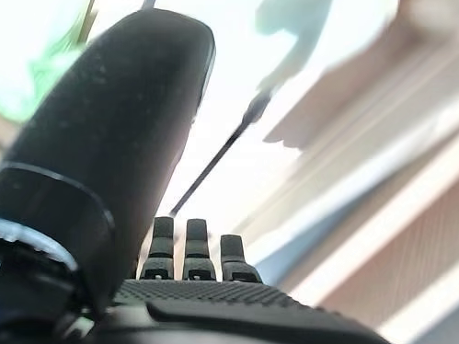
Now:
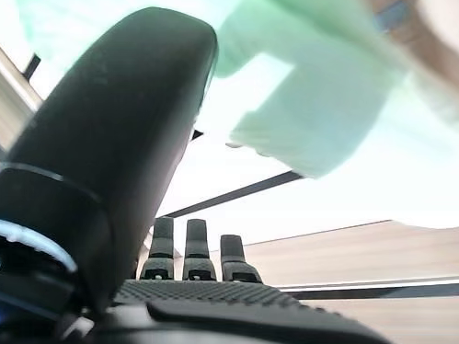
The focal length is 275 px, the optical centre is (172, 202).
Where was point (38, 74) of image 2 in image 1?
hidden
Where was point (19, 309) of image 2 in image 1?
on the gripper
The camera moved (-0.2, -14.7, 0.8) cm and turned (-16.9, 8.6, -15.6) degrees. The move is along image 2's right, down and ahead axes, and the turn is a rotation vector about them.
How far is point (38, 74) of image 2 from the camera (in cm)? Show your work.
Same point in image 1: hidden, so can't triangulate
Estimated depth ≈ 31.3 cm
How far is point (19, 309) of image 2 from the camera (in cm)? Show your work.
Same point in image 1: it moves with the camera, so can't triangulate
Estimated depth ≈ 5.1 cm
